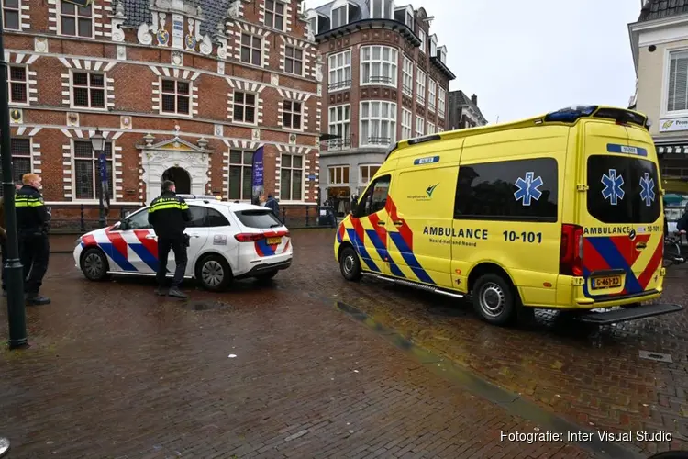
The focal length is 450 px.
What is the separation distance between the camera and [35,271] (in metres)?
6.83

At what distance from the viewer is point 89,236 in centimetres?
880

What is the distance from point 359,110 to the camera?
33875mm

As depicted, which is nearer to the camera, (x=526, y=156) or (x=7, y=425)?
(x=7, y=425)

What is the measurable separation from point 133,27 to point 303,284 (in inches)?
737

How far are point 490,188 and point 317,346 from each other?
3090mm

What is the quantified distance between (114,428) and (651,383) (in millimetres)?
4758

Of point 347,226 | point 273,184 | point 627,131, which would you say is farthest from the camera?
point 273,184

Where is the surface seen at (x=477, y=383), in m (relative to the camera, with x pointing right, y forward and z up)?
(1.27, 4.30, -1.46)

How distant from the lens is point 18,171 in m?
20.5

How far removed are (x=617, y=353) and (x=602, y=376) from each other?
89 cm

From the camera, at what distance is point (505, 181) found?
5.92 metres

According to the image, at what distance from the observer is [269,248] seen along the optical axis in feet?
26.9

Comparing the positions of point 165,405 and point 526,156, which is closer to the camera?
point 165,405

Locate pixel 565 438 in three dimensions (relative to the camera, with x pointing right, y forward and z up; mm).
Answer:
(1633, 3342, -1539)

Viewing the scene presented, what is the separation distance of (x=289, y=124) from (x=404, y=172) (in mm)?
19914

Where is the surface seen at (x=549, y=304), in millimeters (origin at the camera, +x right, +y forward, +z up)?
(2461, 5441, -897)

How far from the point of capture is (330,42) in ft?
116

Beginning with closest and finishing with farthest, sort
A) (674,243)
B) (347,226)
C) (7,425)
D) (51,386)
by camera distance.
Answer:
(7,425), (51,386), (347,226), (674,243)

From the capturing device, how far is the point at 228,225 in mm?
7953

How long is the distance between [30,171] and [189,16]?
10.3 metres

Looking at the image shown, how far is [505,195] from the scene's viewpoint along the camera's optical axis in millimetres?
5902
